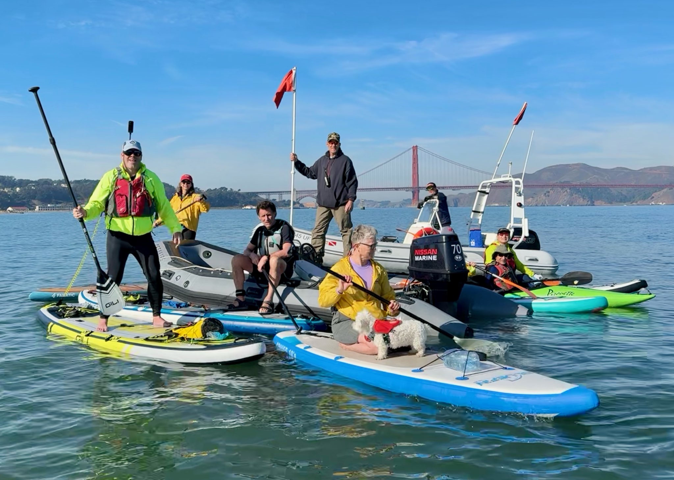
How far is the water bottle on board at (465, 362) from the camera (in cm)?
516.4
